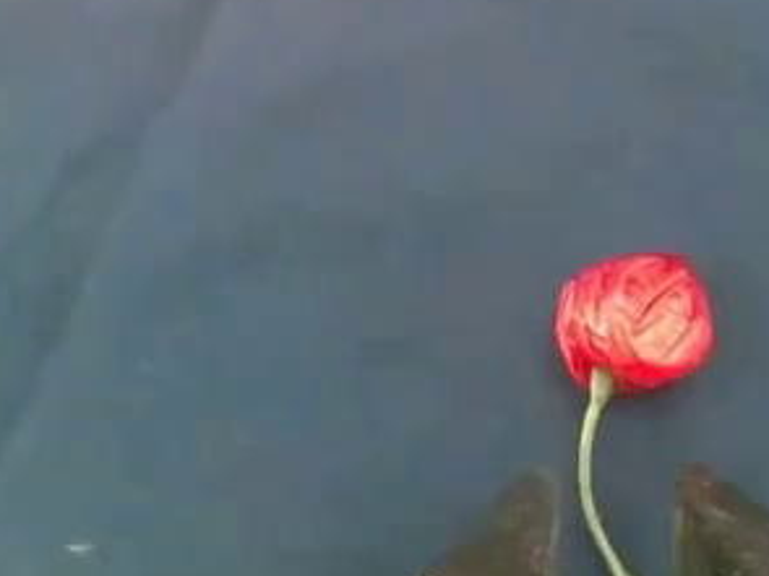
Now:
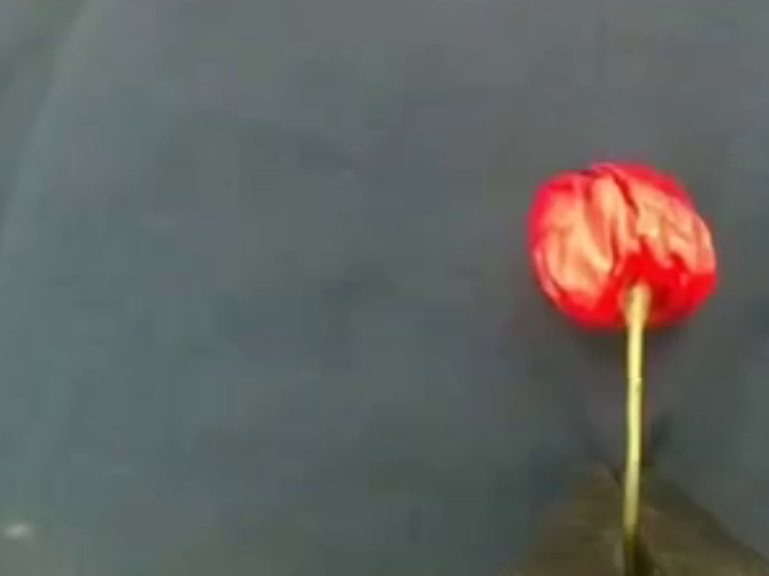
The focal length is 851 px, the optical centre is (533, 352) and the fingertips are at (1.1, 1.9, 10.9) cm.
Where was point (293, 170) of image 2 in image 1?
[344, 253]
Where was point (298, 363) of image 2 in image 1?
[337, 413]
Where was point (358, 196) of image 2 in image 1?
[403, 276]
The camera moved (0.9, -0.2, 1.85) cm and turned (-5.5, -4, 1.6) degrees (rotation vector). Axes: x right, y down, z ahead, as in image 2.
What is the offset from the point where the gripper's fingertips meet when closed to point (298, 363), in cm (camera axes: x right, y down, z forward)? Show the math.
Same point in image 1: (337, 413)
Lens distortion: small
Without the rotation = (337, 413) rotated by (5.5, 4, -1.6) degrees = (400, 335)
Parallax in x = 400 - 298 = 102 px
Pixels from centre = 400 - 533 = -133 px
Depth = (focal length * move right - pixels from centre * move ahead) / parallax = (851 * 0.9 - (-133) * 1.85) / 102 = (765.9 - (-246.05)) / 102 = 1011.95 / 102 = 9.9 cm
Right of the camera = (x - centre x) * depth / focal length = (298 - 533) * 9.9 / 851 = -2.7 cm
Down from the camera = (y - centre y) * depth / focal length = (363 - 352) * 9.9 / 851 = 0.1 cm
Offset = (right, down, depth) - fingertips = (-2.7, 0.1, 9.9) - (1.1, 1.9, 10.9) = (-3.8, -1.8, -1.0) cm
Is that point where the fingertips would close? no
